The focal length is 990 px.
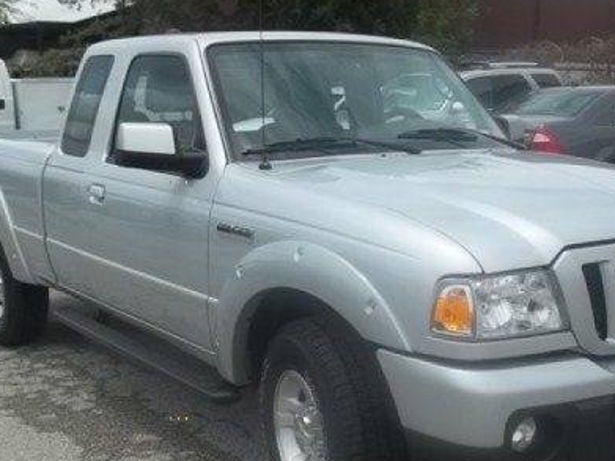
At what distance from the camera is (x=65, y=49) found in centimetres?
3284

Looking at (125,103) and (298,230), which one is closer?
(298,230)

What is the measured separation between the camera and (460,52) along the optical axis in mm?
27528

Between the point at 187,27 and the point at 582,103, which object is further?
the point at 187,27

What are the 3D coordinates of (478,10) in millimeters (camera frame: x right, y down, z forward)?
(5114, -6569, 29523)

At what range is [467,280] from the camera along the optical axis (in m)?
3.01

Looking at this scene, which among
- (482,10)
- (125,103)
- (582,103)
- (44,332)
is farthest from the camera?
(482,10)

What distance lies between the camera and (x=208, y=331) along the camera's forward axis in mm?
4080

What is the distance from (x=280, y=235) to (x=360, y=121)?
1029 mm

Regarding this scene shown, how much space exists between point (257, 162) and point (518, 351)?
150cm

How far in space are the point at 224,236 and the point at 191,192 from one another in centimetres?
35

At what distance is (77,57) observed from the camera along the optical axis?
1158 inches

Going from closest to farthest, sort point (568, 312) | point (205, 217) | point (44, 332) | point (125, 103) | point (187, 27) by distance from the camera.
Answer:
point (568, 312) → point (205, 217) → point (125, 103) → point (44, 332) → point (187, 27)

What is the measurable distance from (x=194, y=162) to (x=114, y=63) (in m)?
1.27

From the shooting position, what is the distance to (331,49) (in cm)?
470

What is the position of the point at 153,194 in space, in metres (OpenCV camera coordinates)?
(-0.68, -0.16, 4.42)

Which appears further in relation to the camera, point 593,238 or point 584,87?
point 584,87

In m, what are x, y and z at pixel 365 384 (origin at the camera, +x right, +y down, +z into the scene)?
(0.19, 0.51, 3.26)

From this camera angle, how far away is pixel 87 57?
217 inches

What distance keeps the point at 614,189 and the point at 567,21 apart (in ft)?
101

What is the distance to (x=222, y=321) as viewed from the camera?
12.8 feet

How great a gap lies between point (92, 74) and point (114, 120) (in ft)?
1.65

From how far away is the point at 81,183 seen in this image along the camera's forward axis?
5069 mm
